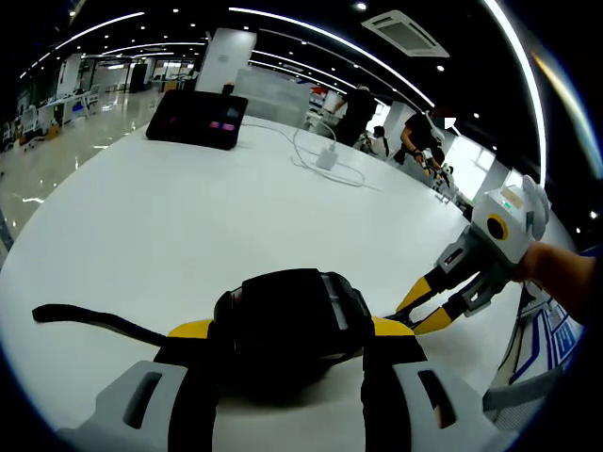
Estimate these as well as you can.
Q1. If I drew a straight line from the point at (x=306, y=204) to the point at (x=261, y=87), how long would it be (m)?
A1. Approximately 0.957m

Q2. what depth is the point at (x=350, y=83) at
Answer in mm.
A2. Approximately 4979mm

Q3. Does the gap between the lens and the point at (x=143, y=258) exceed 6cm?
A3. Yes

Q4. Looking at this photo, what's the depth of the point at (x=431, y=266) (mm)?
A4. Approximately 322mm

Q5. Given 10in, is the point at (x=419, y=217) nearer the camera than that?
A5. No

